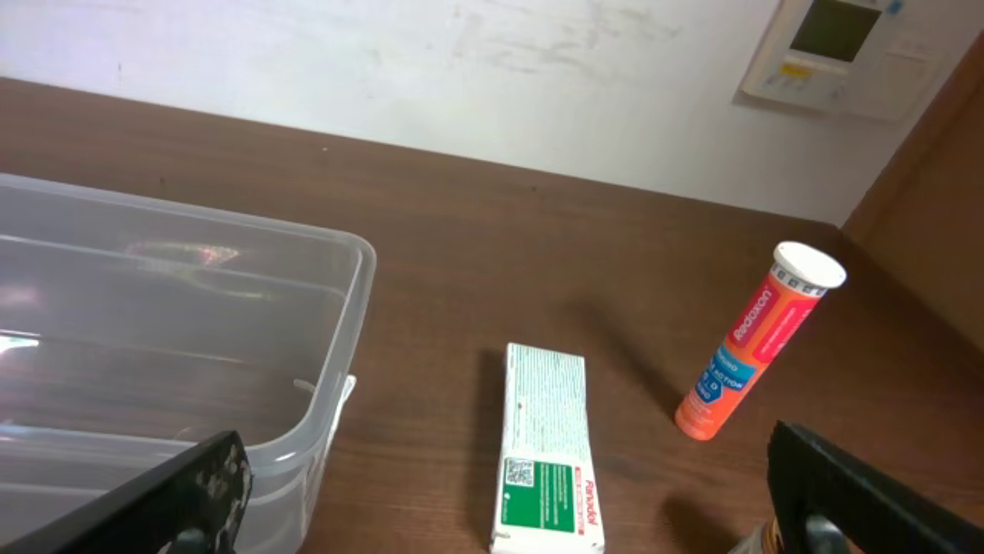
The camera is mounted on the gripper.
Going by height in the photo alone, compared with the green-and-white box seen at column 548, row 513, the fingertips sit higher.
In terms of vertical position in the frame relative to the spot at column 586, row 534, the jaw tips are further up.
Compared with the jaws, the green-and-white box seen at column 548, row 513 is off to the right.
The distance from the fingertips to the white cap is 23 centimetres.
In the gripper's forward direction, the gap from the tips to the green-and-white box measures 9 centimetres.
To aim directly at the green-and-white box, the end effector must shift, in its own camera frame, down.
